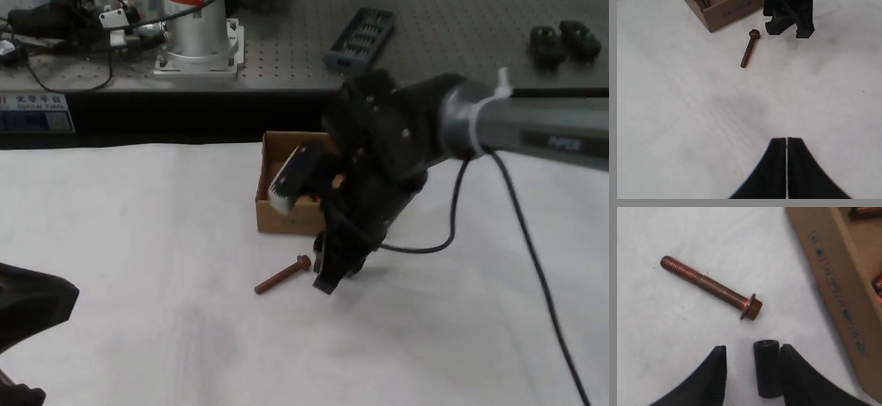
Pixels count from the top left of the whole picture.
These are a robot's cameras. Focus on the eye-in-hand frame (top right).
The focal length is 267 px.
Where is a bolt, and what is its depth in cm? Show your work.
Pixel: (749, 49)
Edge pixels: (746, 67), (756, 29)
Apparent size = sqrt((756 - 746)**2 + (67 - 29)**2) = 39 px
Physical size ~ 6.8 cm
Distance from the camera = focal length * physical size / apparent size = 267 * 6.8 / 39 = 46.6 cm
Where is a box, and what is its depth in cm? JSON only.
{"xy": [726, 14], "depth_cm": 45.3}
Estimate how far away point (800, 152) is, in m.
0.100
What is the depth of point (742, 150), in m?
0.371
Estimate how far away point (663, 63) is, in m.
0.435
